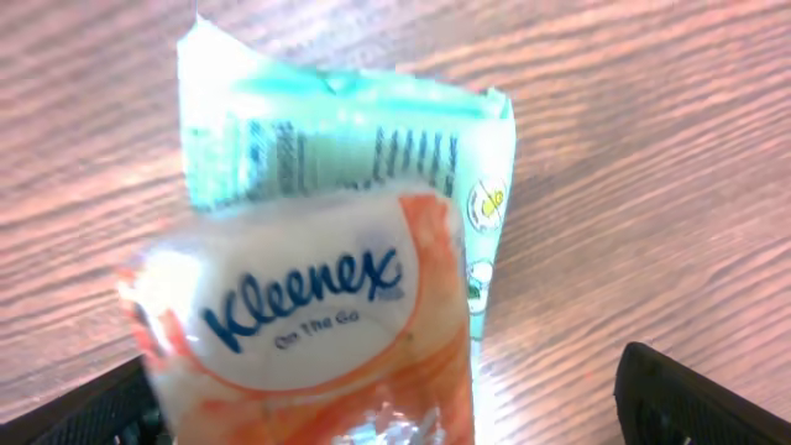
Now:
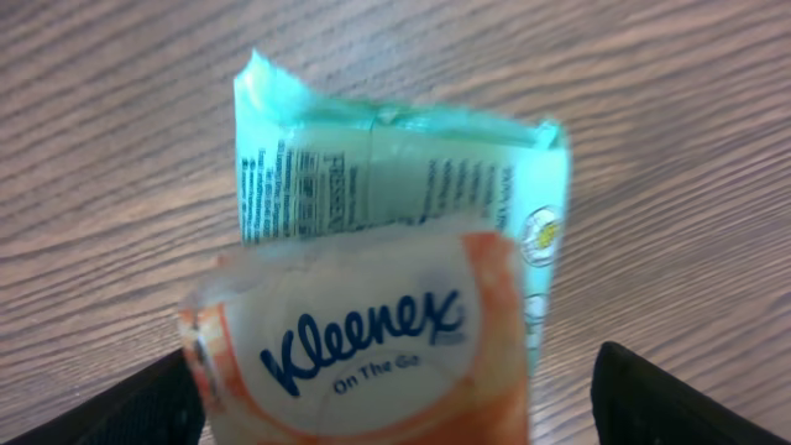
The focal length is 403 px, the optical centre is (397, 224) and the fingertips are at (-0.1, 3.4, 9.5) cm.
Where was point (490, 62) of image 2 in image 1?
[451, 40]
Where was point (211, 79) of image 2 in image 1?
[166, 52]
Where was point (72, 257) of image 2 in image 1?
[19, 238]
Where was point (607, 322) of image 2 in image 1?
[563, 295]
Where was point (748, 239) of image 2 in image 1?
[694, 214]
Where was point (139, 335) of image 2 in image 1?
[97, 317]
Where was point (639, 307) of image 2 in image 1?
[593, 281]
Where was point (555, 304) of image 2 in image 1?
[514, 280]
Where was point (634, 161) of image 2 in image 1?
[589, 141]
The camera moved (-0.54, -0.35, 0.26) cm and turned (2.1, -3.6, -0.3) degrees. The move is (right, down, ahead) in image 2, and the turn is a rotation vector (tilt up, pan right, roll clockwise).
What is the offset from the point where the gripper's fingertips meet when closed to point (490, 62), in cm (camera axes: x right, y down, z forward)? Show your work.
Same point in image 1: (451, 40)
Lens distortion: small
Without the rotation = (451, 40) rotated by (-2.1, 3.6, 0.3) degrees = (477, 56)
Disparity in x = 477 - 490 = -13 px
Pixels from centre = 477 - 397 = 80 px
Depth = (focal length · move right - pixels from centre · move ahead) / disparity = (403 · (-0.54) - 80 · 0.26) / (-13) = (-217.62 - 20.8) / (-13) = -238.42 / (-13) = 18.3 cm
Right of the camera = (x - centre x) · depth / focal length = (490 - 397) · 18.3 / 403 = 4.2 cm
Down from the camera = (y - centre y) · depth / focal length = (62 - 224) · 18.3 / 403 = -7.4 cm
From the fingertips = (right, down, depth) - fingertips = (4.2, -7.4, 18.3) - (-0.1, 3.4, 9.5) = (4.3, -10.8, 8.8) cm
Is that point where the fingertips would close? no
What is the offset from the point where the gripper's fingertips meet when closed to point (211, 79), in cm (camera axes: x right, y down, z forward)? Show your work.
Same point in image 1: (166, 52)
Lens distortion: small
Without the rotation = (166, 52) rotated by (-2.1, 3.6, 0.3) degrees = (202, 73)
Disparity in x = 202 - 211 = -9 px, too small to triangulate
Depth ≈ 17.4 cm
Right of the camera = (x - centre x) · depth / focal length = (211 - 397) · 17.4 / 403 = -8.0 cm
Down from the camera = (y - centre y) · depth / focal length = (79 - 224) · 17.4 / 403 = -6.3 cm
From the fingertips = (right, down, depth) - fingertips = (-8.0, -6.3, 17.4) - (-0.1, 3.4, 9.5) = (-7.9, -9.7, 7.9) cm
Is that point where the fingertips would close? no
